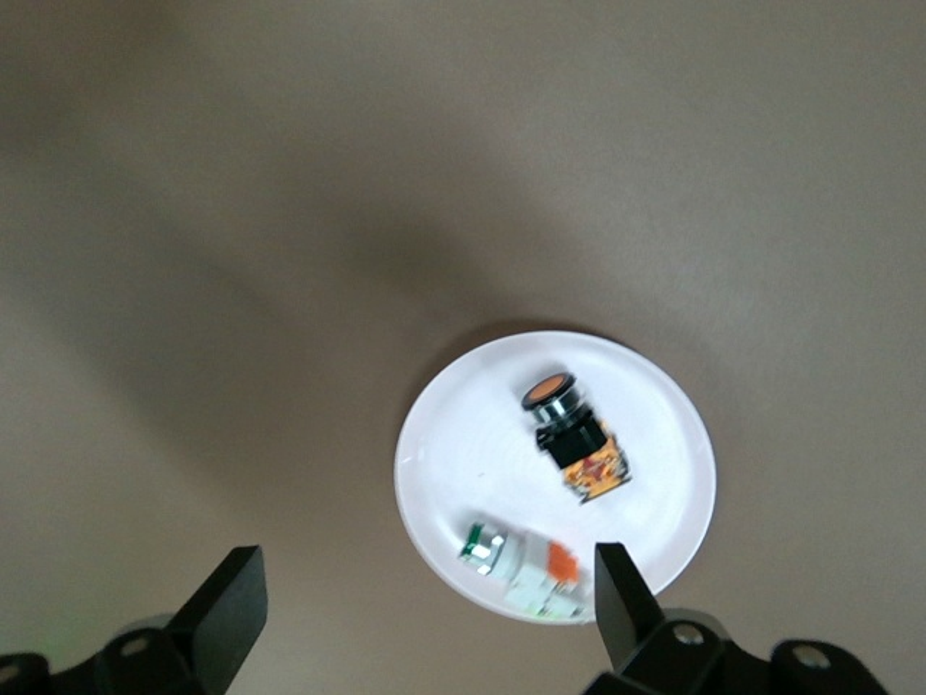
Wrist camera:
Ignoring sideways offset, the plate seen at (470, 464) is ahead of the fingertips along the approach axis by 157 mm.
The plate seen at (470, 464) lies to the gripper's right.
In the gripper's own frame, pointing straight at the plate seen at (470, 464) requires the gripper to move down.
